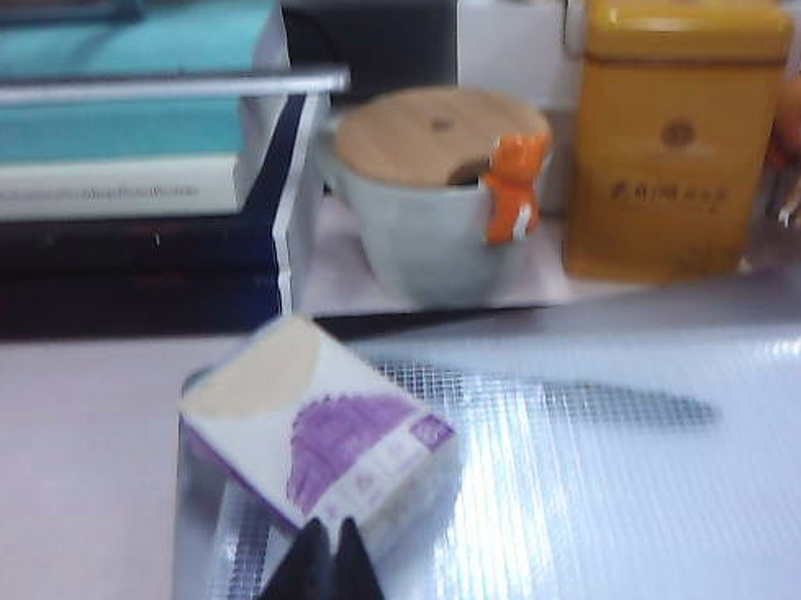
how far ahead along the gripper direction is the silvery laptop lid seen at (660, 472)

0.105 m.

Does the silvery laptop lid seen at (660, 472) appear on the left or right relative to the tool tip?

Right.

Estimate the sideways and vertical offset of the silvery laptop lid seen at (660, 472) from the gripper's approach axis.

Right 0.088 m, down 0.108 m.

